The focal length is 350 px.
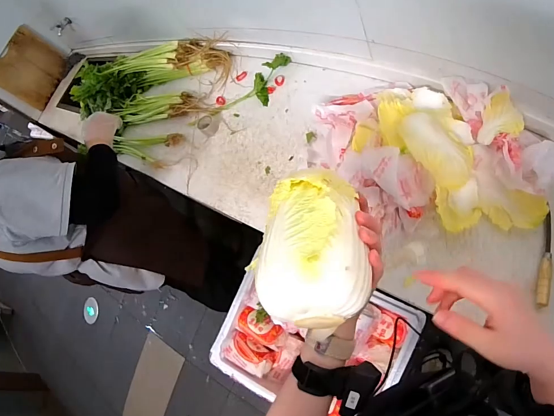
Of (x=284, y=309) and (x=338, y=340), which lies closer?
(x=284, y=309)

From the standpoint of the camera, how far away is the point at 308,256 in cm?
27.1

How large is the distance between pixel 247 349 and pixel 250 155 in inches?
24.95

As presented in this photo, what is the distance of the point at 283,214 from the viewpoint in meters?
0.311

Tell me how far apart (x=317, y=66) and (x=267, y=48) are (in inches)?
6.32

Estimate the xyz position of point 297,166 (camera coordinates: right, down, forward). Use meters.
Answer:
(0.043, -0.089, 0.739)

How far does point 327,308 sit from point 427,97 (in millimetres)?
527

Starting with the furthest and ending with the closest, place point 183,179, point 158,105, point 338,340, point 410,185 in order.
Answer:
point 158,105 > point 183,179 > point 410,185 > point 338,340

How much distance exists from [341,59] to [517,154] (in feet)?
1.473

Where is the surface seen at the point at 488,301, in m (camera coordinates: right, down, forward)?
(0.167, 0.071, 0.231)

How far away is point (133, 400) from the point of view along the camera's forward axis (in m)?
1.660

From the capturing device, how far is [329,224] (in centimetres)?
28.4

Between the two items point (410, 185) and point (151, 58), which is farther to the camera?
point (151, 58)

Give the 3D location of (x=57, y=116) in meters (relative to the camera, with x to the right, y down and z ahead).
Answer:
(-1.056, -0.471, 1.373)

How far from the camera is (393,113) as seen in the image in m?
0.586

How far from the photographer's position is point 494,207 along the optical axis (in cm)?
53.7

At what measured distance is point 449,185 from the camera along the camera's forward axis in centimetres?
53.8

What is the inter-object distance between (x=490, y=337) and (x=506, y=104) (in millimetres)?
504

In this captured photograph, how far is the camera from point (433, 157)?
1.771 feet

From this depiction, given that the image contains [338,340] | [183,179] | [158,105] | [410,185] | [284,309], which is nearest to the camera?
[284,309]

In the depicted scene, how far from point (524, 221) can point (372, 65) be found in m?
0.465

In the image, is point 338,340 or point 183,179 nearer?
point 338,340

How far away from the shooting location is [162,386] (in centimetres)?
161.1
